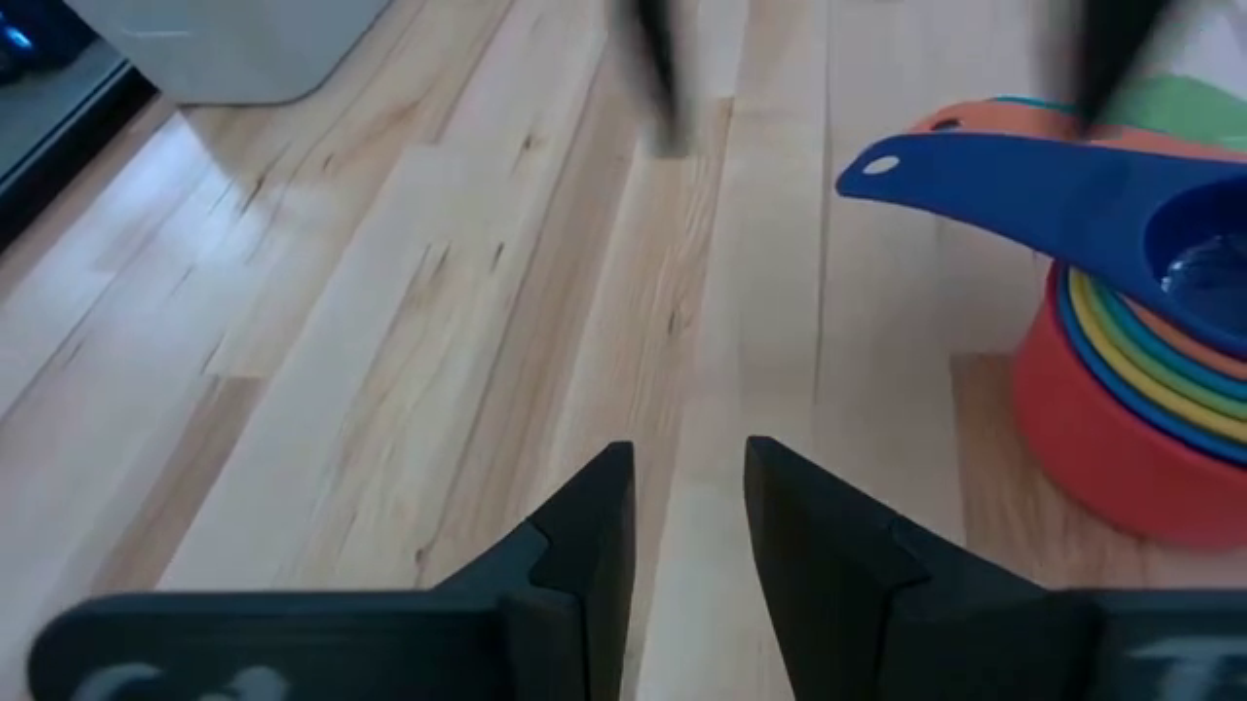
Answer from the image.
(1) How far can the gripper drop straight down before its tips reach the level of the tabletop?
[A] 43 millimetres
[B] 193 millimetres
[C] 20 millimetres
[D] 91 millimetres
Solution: [D] 91 millimetres
